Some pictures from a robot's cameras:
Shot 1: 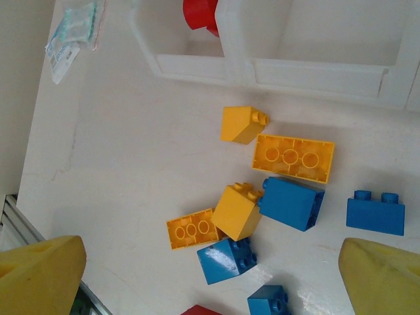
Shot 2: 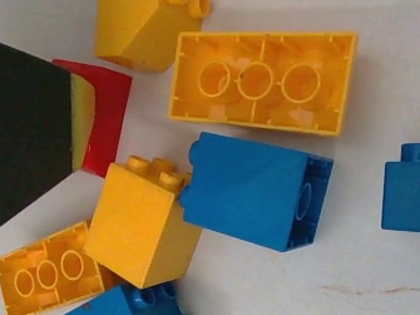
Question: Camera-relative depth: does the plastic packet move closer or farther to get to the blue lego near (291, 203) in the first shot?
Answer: closer

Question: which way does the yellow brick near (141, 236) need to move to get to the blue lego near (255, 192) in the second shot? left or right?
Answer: right

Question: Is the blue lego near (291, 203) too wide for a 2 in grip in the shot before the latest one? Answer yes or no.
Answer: no

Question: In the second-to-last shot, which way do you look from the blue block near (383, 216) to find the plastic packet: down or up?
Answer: up

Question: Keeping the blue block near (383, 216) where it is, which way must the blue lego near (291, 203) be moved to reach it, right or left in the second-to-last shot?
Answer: right

